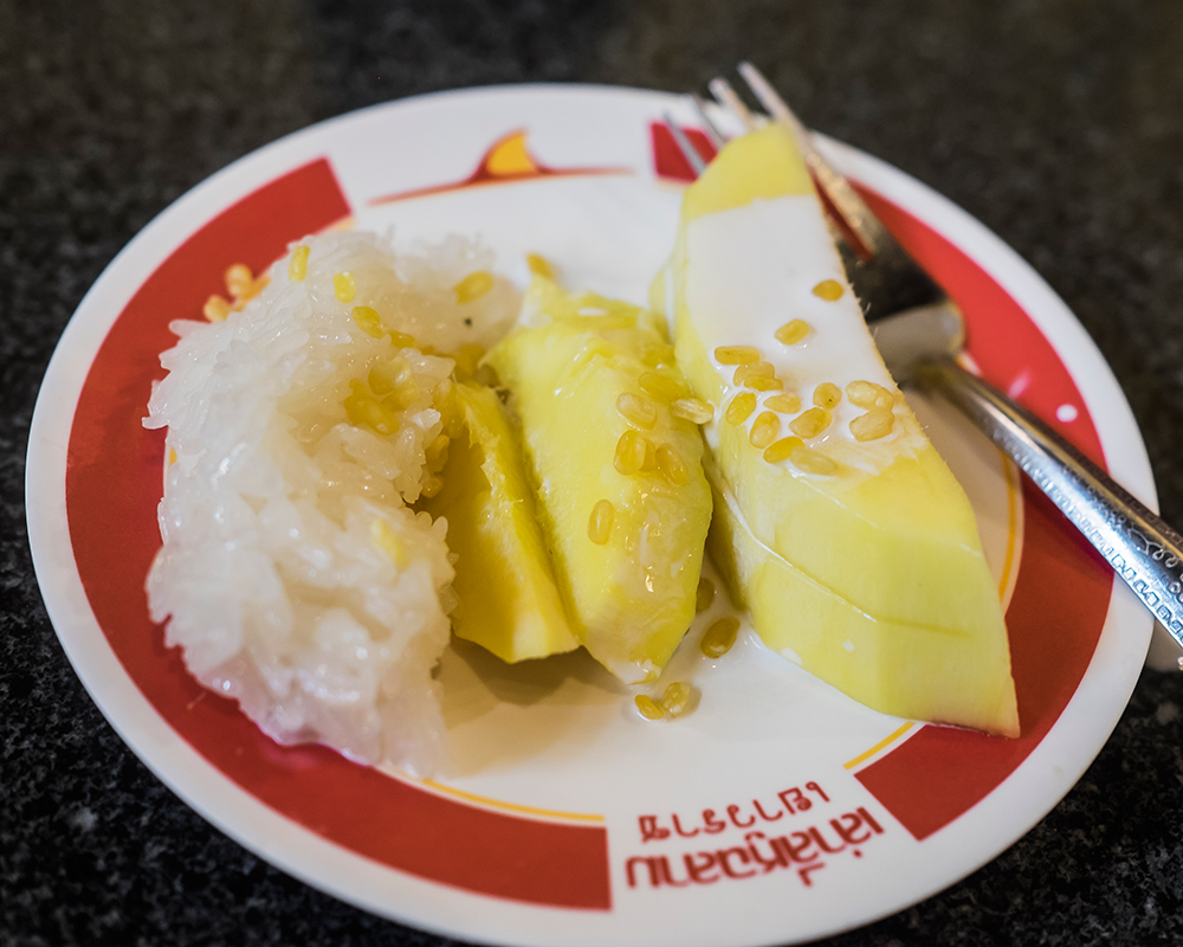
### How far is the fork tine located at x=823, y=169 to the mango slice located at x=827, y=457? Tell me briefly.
I get 9.1 centimeters.

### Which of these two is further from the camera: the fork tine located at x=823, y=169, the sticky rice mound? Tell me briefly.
It's the fork tine.

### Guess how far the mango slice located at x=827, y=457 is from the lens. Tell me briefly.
Roughly 18.0 centimeters from the viewpoint.

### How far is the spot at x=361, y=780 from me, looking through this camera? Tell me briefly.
16.2 centimeters.

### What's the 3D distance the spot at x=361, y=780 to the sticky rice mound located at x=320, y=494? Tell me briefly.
About 4.0 centimeters.

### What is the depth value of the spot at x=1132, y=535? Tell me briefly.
I'd say 19.3 centimeters.

